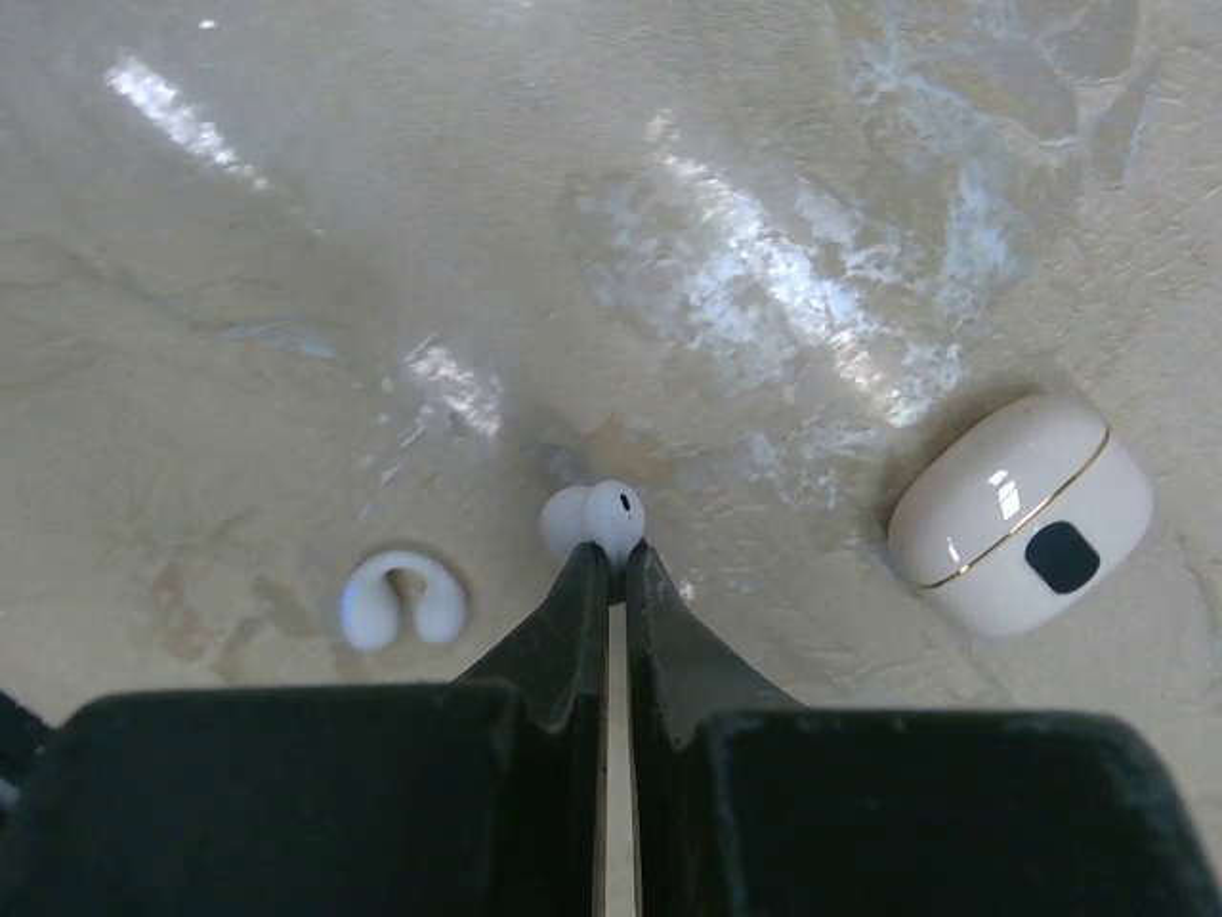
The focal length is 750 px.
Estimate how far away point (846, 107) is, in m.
0.15
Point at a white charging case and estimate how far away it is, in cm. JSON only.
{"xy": [1028, 511], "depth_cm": 15.6}
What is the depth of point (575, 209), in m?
0.15
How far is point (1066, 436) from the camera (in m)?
0.15
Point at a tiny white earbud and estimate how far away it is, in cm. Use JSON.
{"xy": [371, 602], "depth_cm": 17.2}
